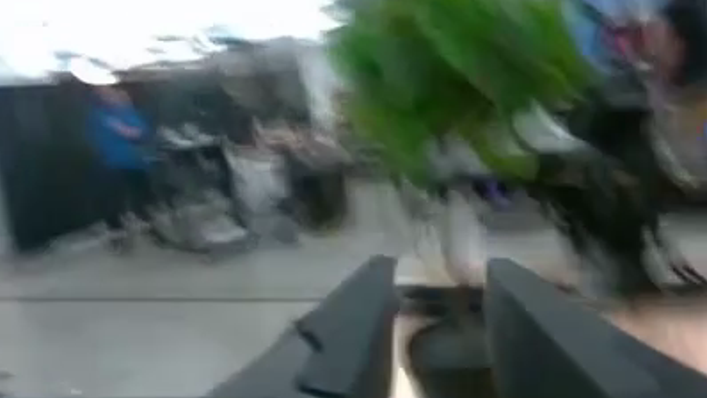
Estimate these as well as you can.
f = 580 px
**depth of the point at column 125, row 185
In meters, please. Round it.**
~4.7 m.

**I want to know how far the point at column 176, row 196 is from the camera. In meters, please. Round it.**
~4.7 m.

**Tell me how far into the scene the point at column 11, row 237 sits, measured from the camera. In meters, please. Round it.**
~4.6 m.

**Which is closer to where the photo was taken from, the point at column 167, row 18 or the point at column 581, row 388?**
The point at column 581, row 388.

